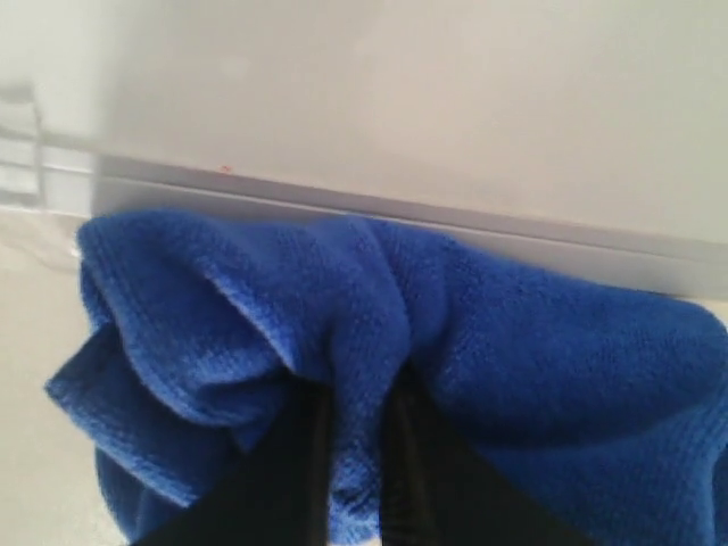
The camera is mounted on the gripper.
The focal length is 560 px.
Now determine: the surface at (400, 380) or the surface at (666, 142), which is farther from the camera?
surface at (666, 142)
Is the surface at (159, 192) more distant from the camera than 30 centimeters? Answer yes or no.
no
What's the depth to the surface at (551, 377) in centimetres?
13.0
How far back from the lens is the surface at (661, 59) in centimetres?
12.8
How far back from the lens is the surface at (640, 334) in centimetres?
13.6
